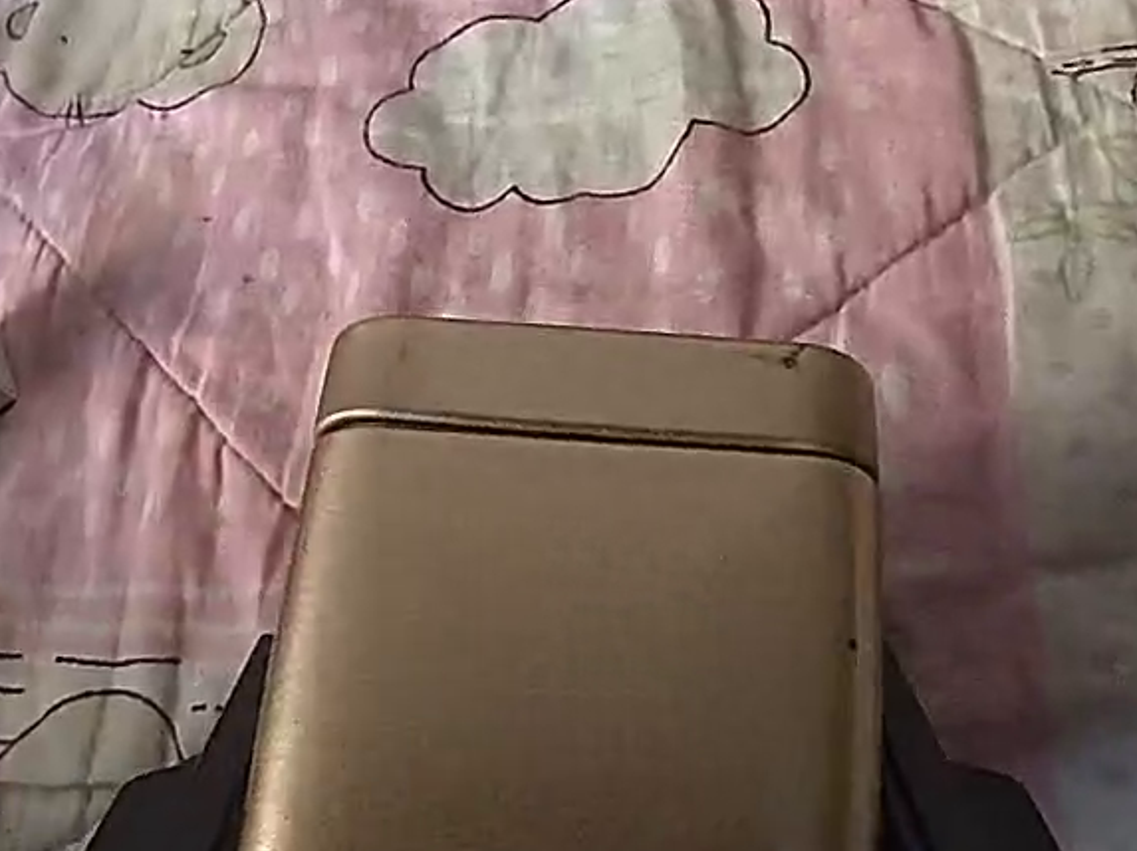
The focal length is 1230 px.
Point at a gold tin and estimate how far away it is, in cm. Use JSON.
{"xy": [562, 673], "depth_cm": 8.4}
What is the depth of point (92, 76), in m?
0.224
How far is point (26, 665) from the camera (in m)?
0.158
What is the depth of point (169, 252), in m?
0.191
